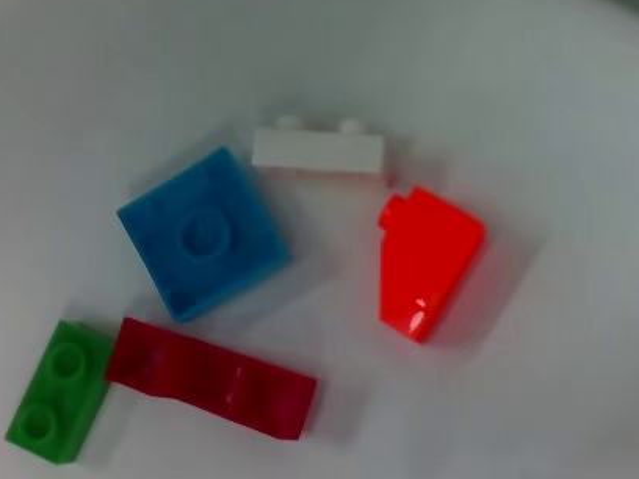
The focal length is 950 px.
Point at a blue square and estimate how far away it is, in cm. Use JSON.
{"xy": [205, 235], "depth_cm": 23.0}
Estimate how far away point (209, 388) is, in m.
0.23
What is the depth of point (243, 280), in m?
0.23
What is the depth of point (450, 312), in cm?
22.8
